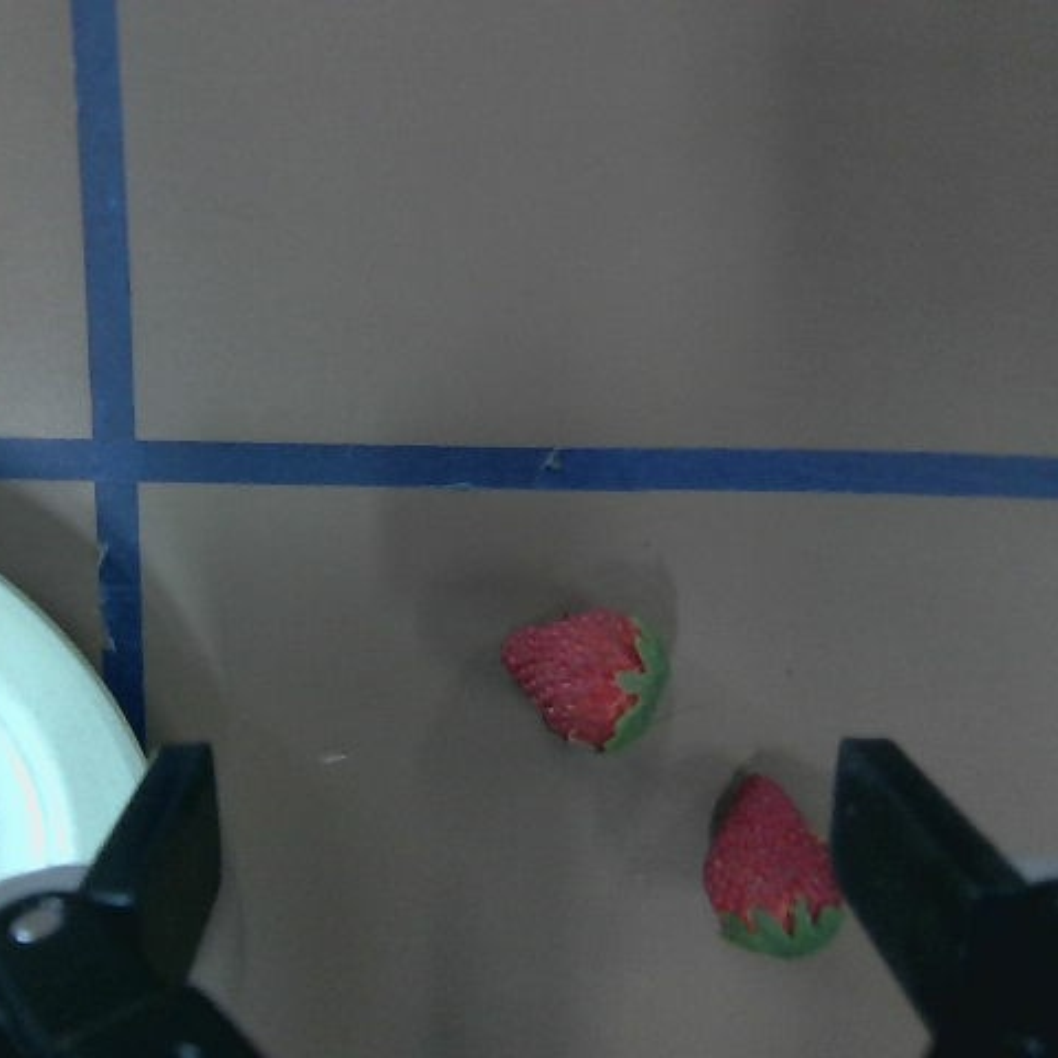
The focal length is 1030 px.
[request] Ignore everything else; how wide is the strawberry at x=594, y=671 (mm)? Tell me briefly.
[reply] About 29 millimetres.
[request] how far away is the strawberry at x=594, y=671 from the camera in this shot
(in mm) Answer in a sentence.
[reply] It's roughly 220 millimetres from the lens.
